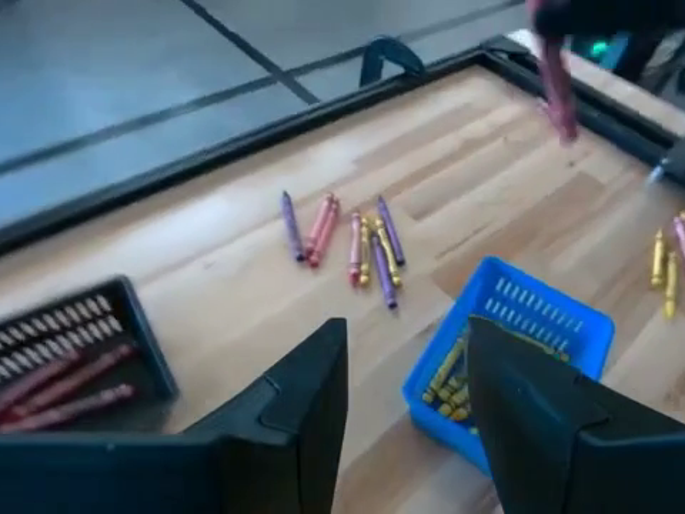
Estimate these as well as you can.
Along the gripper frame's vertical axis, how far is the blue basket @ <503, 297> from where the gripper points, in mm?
109 mm down
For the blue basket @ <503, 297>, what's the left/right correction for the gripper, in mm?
104 mm to the right
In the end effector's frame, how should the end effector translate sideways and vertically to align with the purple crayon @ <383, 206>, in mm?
4 mm to the right, then 56 mm down
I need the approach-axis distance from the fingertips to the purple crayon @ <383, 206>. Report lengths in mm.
Around 378 mm
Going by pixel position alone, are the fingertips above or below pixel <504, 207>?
Below
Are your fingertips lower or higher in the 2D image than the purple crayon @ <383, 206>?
Lower
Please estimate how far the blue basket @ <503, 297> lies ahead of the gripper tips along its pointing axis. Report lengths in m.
Around 0.265 m
